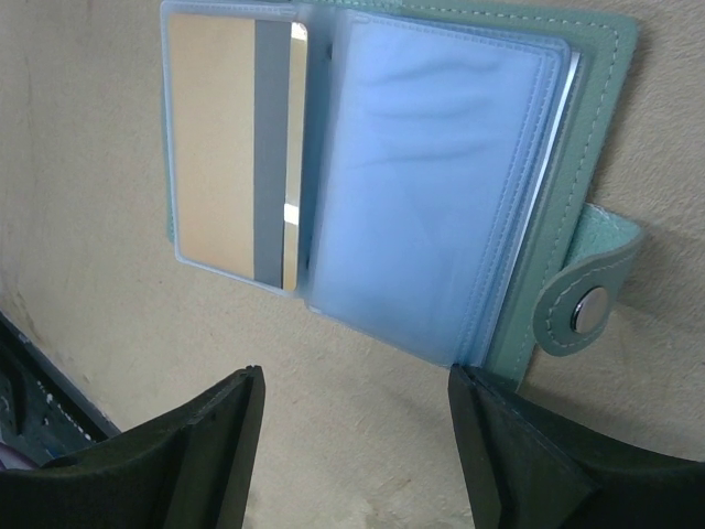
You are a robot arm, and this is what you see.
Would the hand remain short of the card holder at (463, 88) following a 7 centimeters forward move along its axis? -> Nope.
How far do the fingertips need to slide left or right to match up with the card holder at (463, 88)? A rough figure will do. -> Right by 3 centimeters.
